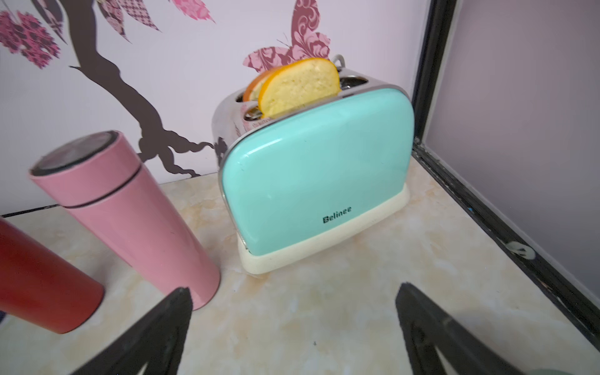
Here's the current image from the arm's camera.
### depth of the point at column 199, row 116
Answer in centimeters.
45.8

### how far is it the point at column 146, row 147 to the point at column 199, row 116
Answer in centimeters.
14.7

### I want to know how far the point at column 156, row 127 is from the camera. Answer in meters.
0.463

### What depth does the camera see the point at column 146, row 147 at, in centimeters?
48.2

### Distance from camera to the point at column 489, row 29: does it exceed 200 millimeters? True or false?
true

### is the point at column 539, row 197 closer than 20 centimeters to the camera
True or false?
false

